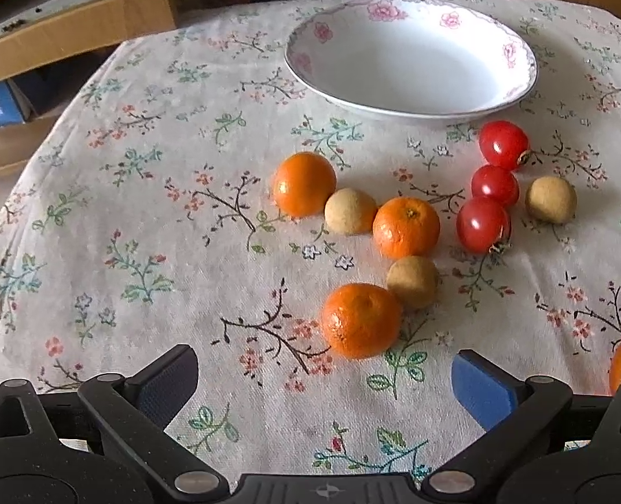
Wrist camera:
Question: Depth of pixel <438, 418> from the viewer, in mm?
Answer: 171 millimeters

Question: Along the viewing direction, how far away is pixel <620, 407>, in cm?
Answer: 7.1 centimeters

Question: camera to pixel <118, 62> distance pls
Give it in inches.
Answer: 14.9 inches

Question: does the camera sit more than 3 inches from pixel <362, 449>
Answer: Yes

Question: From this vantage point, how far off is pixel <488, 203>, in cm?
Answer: 20.5 centimeters

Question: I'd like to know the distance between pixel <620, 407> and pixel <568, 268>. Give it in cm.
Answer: 15.5 centimeters

